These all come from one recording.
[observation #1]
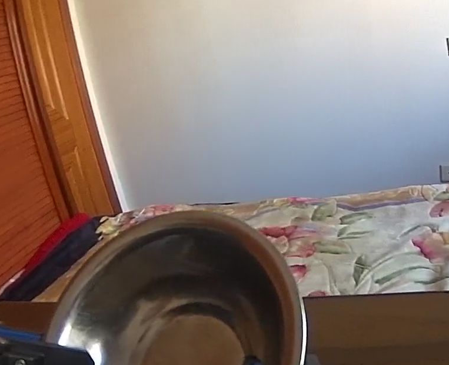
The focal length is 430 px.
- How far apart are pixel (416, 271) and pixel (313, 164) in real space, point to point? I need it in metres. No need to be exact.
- around 1.2 metres
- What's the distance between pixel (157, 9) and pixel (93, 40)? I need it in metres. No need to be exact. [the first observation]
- around 0.4 metres
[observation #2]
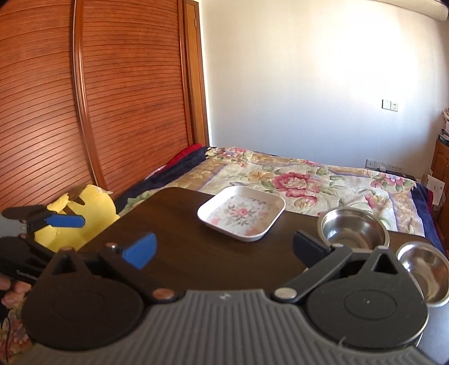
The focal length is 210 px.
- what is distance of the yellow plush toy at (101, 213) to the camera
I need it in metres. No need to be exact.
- around 0.6 metres
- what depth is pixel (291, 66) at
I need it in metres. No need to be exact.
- around 1.6 metres
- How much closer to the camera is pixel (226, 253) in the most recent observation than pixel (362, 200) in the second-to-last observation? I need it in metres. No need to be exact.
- 0.9 metres
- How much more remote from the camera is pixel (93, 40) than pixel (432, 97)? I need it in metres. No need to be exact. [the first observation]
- around 0.5 metres
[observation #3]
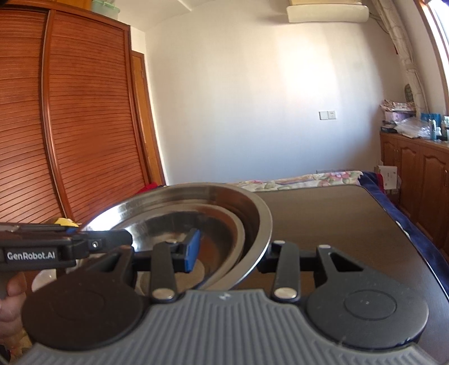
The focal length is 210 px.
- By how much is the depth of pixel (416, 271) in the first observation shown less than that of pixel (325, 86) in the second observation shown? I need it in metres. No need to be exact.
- 0.7 metres
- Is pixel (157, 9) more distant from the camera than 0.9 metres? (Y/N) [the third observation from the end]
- Y
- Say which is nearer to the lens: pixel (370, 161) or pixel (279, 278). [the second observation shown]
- pixel (279, 278)
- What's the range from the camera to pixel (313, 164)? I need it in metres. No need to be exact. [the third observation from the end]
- around 2.0 metres
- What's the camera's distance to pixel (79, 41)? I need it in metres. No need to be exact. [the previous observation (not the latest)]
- around 0.5 metres
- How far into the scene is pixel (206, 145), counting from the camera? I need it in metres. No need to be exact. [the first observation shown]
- around 2.1 metres
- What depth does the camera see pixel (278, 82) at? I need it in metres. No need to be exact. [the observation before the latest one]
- around 1.7 metres
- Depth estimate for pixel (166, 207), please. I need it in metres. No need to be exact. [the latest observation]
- around 0.2 metres
